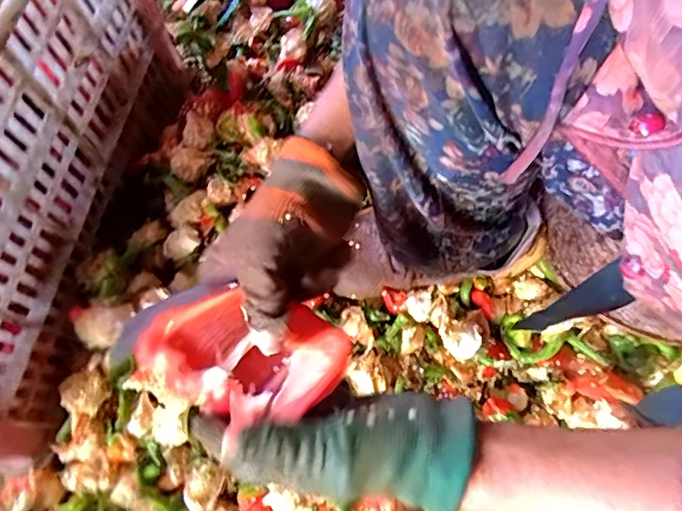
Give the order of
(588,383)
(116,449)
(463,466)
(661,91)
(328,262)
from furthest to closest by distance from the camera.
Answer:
(588,383) → (116,449) → (328,262) → (463,466) → (661,91)

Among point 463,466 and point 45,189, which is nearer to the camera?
point 463,466

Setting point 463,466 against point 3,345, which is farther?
point 3,345

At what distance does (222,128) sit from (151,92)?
9.1 centimetres

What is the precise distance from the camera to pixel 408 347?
492 millimetres

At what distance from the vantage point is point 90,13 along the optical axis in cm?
35.7

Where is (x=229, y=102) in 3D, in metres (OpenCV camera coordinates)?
(-0.113, -0.154, 0.475)

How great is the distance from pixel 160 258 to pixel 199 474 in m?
0.204

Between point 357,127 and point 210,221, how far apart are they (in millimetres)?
212

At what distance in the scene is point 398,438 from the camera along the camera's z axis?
0.244m

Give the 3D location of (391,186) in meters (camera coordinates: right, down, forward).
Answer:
(0.035, -0.048, 0.339)

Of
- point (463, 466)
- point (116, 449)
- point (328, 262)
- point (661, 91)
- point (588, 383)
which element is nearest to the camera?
point (661, 91)

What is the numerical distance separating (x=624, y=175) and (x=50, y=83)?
372 millimetres

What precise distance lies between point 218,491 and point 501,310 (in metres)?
0.326

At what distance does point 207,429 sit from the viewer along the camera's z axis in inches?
11.49

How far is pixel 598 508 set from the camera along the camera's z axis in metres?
0.220

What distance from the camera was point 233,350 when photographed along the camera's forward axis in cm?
31.4

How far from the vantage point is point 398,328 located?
483 mm

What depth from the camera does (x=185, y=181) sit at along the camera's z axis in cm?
46.8

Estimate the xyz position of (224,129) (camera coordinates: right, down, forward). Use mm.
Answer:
(-112, -120, 454)

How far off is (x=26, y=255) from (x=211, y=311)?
17.6cm

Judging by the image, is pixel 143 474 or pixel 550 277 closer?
pixel 143 474

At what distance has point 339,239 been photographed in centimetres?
34.4
